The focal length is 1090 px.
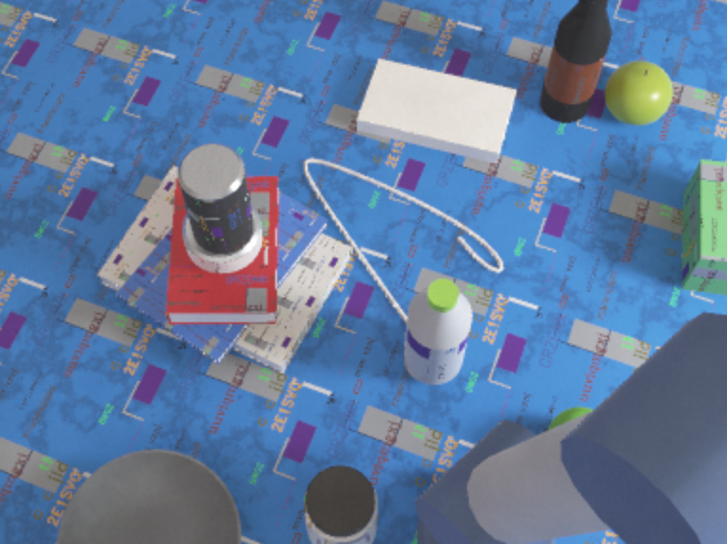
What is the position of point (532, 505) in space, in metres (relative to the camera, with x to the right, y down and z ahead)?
(0.121, 0.168, 0.805)

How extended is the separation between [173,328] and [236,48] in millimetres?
413

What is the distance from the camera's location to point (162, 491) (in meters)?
1.129

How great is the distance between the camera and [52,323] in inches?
48.11

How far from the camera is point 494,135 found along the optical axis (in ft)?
4.296

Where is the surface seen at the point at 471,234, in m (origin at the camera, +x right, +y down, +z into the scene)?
(0.124, -0.044, 1.272)

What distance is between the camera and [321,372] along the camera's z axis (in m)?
1.199

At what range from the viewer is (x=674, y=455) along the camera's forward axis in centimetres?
57.8

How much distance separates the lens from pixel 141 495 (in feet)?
3.699

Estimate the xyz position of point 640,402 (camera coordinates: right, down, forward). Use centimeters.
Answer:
(14.8, 7.0, 60.2)

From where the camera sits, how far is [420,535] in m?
1.089

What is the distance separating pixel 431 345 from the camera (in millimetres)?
1101

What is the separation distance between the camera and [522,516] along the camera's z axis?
0.837m

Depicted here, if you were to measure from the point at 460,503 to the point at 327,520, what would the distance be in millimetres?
137
